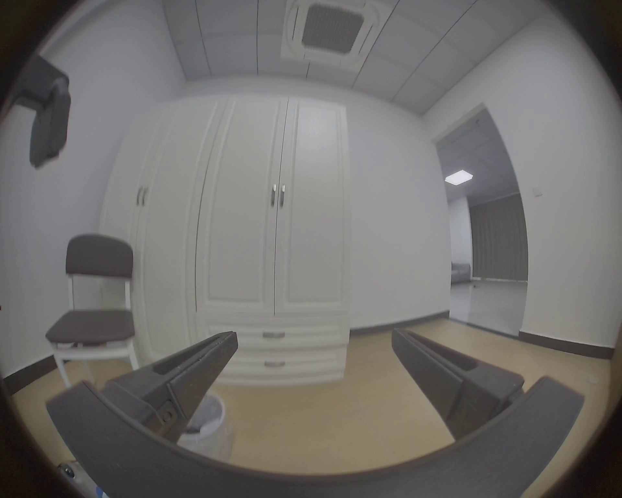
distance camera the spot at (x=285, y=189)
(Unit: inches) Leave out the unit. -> 32.6
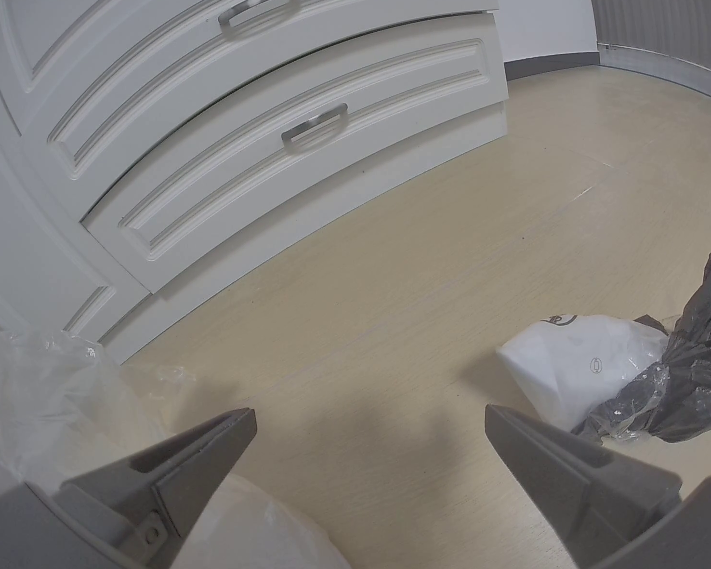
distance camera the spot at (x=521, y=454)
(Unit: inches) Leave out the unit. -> 2.4
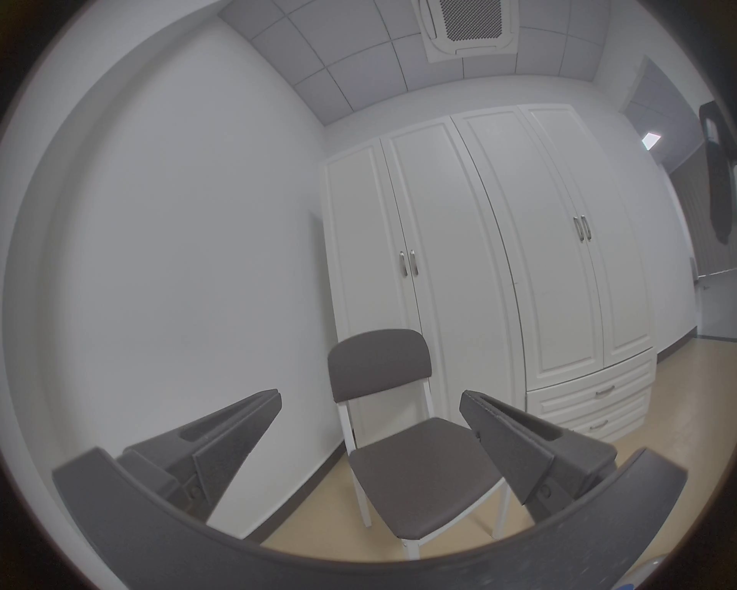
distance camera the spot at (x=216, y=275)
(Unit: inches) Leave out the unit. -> 24.3
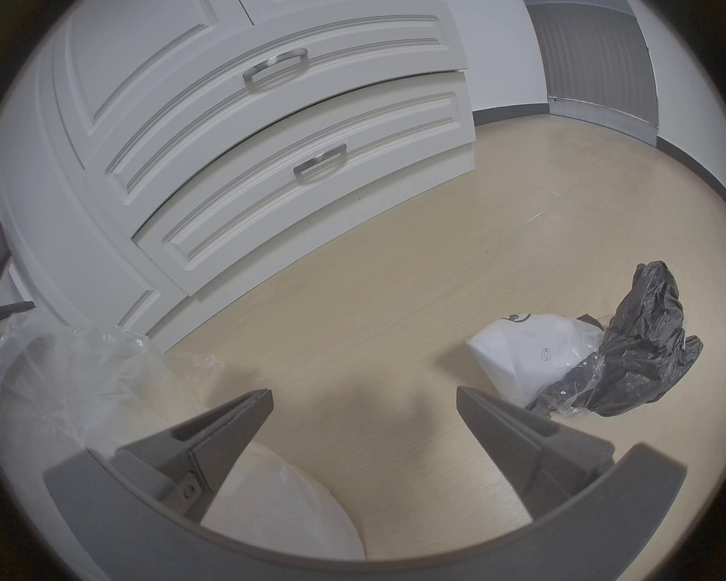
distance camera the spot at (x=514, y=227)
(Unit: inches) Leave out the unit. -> 11.0
